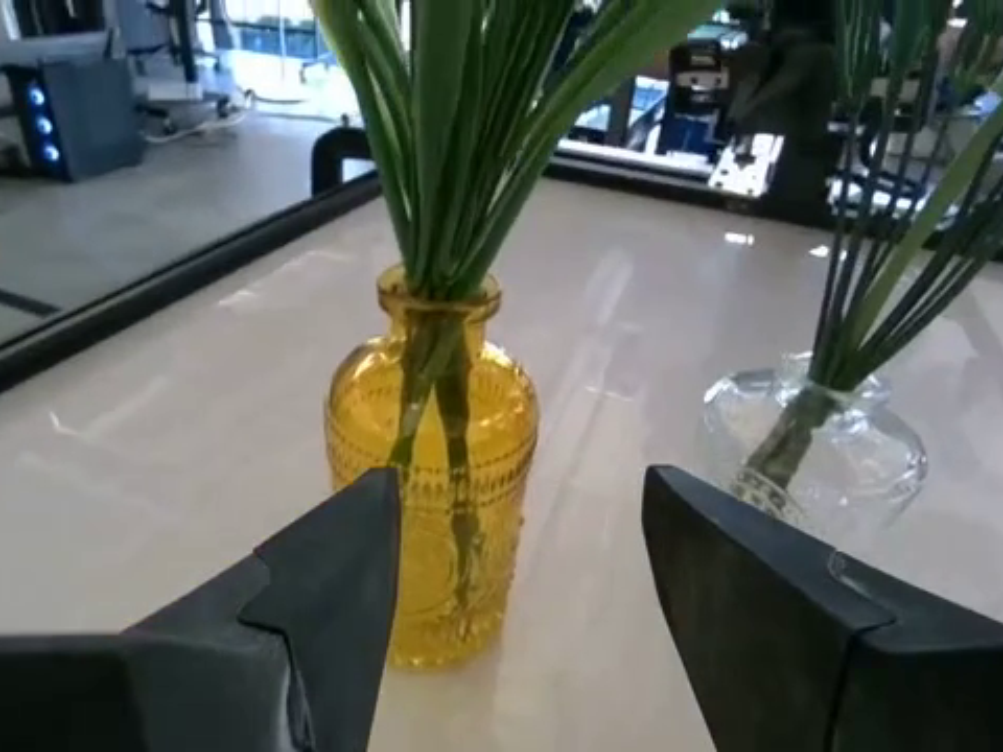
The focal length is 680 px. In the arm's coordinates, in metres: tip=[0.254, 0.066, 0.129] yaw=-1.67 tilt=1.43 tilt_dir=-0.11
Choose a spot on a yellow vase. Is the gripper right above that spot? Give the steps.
Yellow vase: pixel (435, 491)
Going straight down, the gripper lands: below the image
Offset right in the image ≈ -0.013 m
Offset up in the image ≈ 0.064 m
Image right, in the arm's axes = (cos(yaw), sin(yaw)) = (cos(-1.67), sin(-1.67)) = (-0.099, -0.995)
Image up, in the arm's axes = (-sin(yaw), cos(yaw)) = (0.995, -0.099)
Move = offset right × image right + offset up × image up = -0.013 × (-0.099, -0.995) + 0.064 × (0.995, -0.099) = (0.065, 0.007) m
New position = tip + move = (0.254, 0.066) + (0.065, 0.007) = (0.319, 0.073) m
Length of the move = √(0.065² + 0.007²) = 0.065 m
Lined up (within 0.02 m)? 0.065 ≥ 0.02, so no
